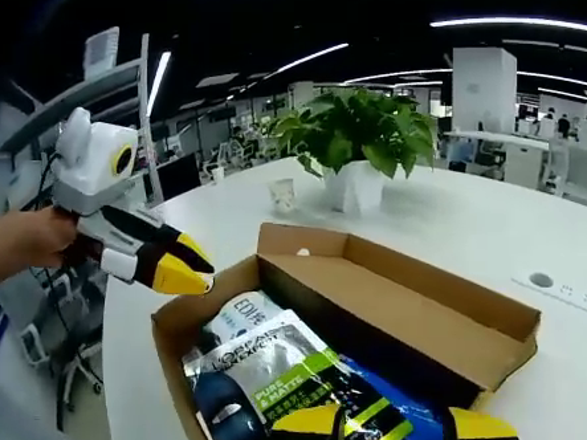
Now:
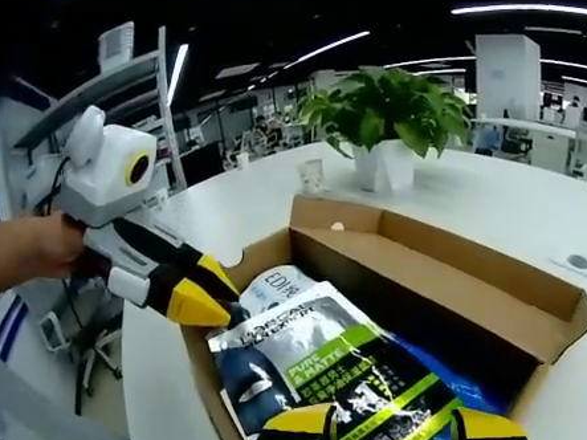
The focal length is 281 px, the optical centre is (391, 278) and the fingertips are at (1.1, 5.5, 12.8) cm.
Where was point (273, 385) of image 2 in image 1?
[242, 408]
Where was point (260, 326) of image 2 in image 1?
[229, 353]
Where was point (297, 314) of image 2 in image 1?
[263, 342]
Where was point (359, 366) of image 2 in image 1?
[317, 391]
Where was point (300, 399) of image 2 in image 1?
[265, 421]
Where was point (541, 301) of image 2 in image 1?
[497, 323]
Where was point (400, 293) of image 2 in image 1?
[356, 323]
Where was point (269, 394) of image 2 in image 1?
[239, 416]
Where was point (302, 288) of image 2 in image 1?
[268, 315]
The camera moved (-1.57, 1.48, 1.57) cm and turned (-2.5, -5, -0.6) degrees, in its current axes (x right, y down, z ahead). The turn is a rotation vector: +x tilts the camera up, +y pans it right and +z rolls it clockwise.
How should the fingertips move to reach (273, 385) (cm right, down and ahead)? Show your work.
In image 1: (242, 408)
Lens distortion: too large to triangulate
Estimated depth ≈ 15.9 cm
Right of the camera ≈ -7.6 cm
Down from the camera ≈ 6.8 cm
From the fingertips = (right, down, depth) - fingertips = (-7.6, 6.8, 15.9) - (1.1, 5.5, 12.8) = (-8.7, 1.3, 3.1) cm
Is that point where the fingertips would close? no
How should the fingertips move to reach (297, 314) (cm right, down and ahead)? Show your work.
In image 1: (263, 342)
Lens distortion: too large to triangulate
Estimated depth ≈ 20.9 cm
Right of the camera ≈ -7.4 cm
Down from the camera ≈ 2.8 cm
From the fingertips = (right, down, depth) - fingertips = (-7.4, 2.8, 20.9) - (1.1, 5.5, 12.8) = (-8.5, -2.7, 8.1) cm
Is that point where the fingertips would close? no
